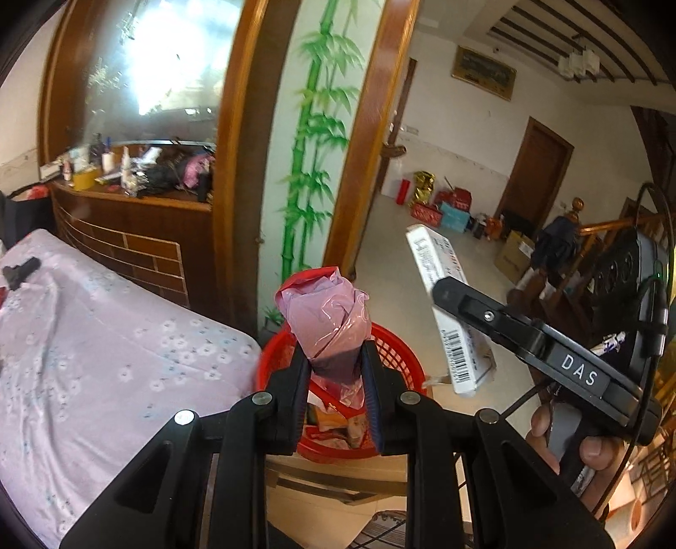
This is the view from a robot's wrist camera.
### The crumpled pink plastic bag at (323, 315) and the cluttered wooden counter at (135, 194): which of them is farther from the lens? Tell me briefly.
The more distant is the cluttered wooden counter.

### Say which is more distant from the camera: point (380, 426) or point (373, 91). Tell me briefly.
That's point (373, 91).

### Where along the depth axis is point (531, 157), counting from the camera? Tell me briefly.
It's about 287.1 cm away.

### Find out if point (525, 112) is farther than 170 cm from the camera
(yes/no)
Yes

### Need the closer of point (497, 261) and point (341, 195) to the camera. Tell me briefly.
That would be point (341, 195).

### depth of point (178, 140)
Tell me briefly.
Its depth is about 54.2 cm.

